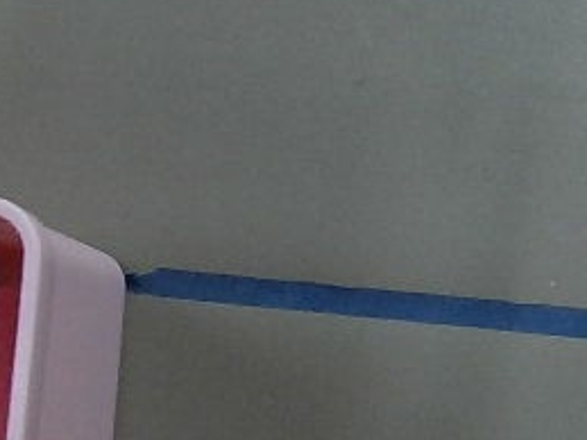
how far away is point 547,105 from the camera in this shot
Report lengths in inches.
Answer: 13.8 in.
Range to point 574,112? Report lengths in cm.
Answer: 35.0 cm.
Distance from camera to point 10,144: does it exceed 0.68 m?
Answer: No.
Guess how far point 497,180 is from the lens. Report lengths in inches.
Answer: 13.9 in.
